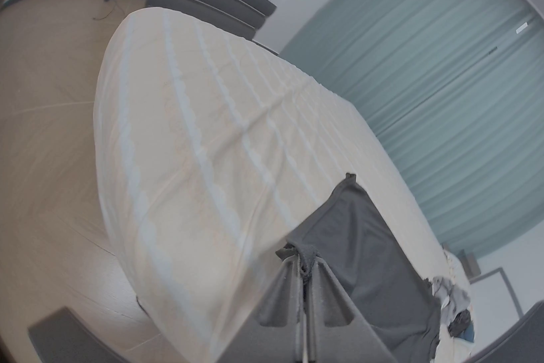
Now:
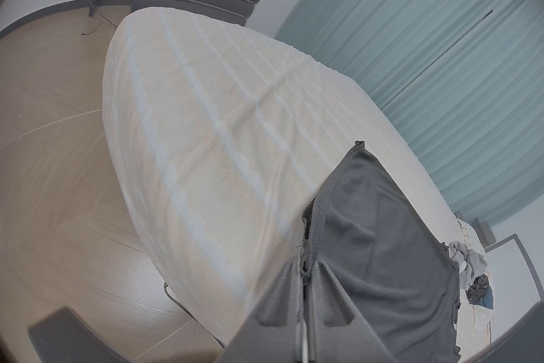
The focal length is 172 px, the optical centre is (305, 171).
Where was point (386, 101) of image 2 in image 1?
[383, 127]
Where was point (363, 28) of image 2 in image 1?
[368, 54]
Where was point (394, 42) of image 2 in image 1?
[397, 71]
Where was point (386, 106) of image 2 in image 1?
[383, 132]
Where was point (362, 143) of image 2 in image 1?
[353, 176]
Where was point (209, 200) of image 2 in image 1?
[179, 238]
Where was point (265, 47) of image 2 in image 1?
[267, 64]
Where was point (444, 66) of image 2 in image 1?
[442, 98]
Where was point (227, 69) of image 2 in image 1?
[220, 86]
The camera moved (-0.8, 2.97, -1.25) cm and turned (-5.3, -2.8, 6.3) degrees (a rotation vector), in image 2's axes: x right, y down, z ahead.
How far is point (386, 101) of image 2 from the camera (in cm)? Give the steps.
Same point in image 1: (383, 127)
Lens distortion: too large to triangulate
Depth by eye ≈ 145.6 cm
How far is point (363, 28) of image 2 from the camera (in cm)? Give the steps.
Same point in image 1: (368, 54)
Lens distortion: too large to triangulate
Depth by eye ≈ 132.0 cm
